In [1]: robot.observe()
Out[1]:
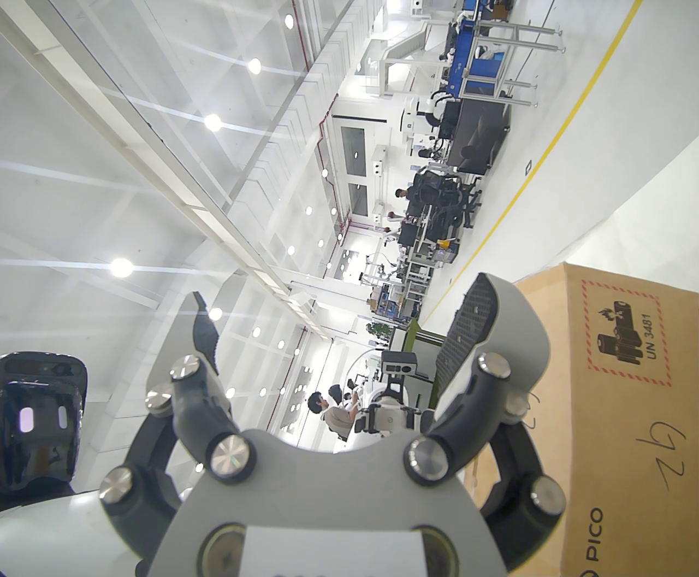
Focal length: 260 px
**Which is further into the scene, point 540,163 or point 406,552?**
point 540,163

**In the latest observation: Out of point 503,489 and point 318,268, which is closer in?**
point 503,489

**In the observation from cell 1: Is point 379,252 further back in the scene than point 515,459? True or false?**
true

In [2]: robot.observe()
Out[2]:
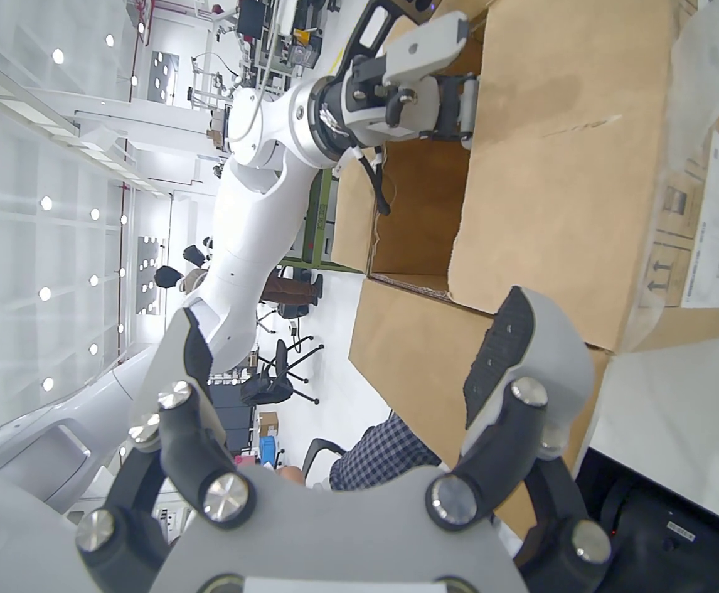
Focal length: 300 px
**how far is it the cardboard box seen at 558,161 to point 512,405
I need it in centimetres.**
16.9 cm

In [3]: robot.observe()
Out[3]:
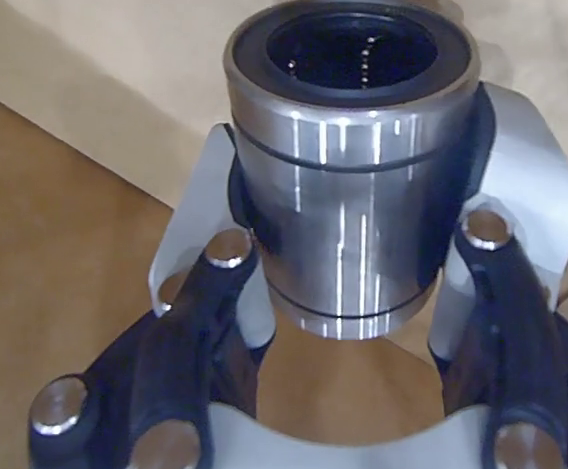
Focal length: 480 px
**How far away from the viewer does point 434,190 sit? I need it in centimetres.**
9.5 cm

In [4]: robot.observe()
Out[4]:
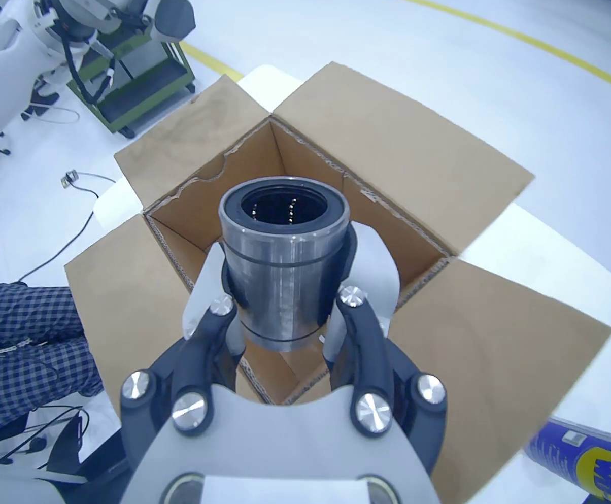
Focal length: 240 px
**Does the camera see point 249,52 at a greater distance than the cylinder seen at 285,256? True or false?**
true

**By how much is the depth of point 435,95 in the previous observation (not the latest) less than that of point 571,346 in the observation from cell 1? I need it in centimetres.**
13.1 cm

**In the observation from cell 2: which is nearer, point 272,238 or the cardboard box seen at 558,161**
the cardboard box seen at 558,161

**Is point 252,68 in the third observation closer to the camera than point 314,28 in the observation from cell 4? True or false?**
true

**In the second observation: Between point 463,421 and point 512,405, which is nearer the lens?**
point 512,405

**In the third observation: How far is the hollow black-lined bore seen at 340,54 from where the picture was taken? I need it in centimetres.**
10.7 cm

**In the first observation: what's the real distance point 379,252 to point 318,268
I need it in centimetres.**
171.2 cm

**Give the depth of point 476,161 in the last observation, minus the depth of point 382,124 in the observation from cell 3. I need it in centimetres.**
17.6 cm

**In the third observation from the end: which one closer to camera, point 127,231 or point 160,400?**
point 160,400

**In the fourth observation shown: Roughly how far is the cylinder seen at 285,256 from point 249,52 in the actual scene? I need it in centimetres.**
239.2 cm

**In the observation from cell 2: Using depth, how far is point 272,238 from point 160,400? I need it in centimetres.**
27.5 cm

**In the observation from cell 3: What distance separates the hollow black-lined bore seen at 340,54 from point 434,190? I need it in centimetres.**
3.9 cm

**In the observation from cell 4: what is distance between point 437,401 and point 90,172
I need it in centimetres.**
202.2 cm

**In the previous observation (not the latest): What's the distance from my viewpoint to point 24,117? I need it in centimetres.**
17.8 cm

